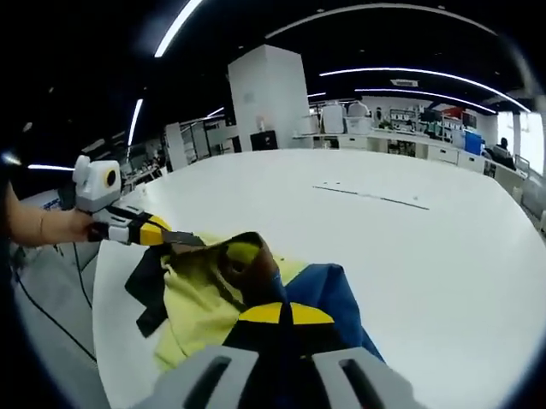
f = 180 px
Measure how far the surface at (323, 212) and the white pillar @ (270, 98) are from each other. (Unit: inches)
104.1 inches
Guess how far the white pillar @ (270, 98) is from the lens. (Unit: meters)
2.408 meters
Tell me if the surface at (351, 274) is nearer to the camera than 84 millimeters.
No
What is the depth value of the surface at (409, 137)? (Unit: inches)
74.8 inches
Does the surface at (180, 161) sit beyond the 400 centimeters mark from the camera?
Yes
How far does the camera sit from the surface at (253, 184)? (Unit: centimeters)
56.5 centimeters
